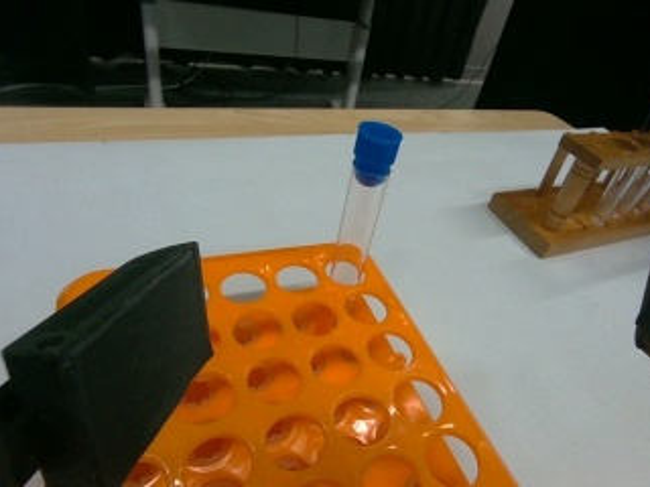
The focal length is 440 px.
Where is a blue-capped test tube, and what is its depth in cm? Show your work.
Pixel: (378, 136)
Edges: (345, 199), (381, 206)
Apparent span = √((381 - 345)² + (206 - 199)²) = 37 px
Real span ≈ 1.4 cm
Distance from the camera = focal length × real span / apparent span = 440 × 1.4 / 37 = 16.6 cm
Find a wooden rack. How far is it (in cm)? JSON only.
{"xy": [549, 214], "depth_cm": 33.1}
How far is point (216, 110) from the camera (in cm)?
43.9
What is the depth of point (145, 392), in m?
0.07
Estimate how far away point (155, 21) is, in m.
1.40
